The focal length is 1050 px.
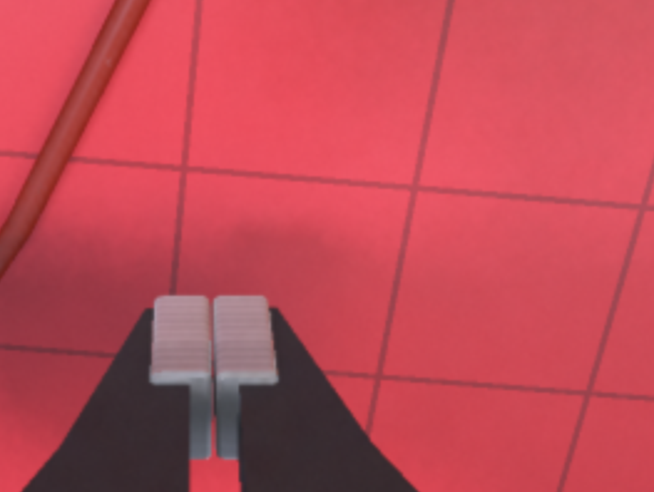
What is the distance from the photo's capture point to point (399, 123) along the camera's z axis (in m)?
0.17

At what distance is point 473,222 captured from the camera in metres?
0.18

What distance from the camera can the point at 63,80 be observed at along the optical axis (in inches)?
6.15

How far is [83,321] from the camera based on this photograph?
179 millimetres

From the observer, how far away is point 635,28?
0.16 m

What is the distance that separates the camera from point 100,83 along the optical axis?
0.15 metres
